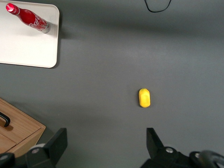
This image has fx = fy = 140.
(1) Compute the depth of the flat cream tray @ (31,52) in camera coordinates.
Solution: 23 inches
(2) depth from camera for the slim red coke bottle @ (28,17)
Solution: 18 inches
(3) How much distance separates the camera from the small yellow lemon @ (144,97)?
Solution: 22 inches
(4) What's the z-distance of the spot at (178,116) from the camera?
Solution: 24 inches
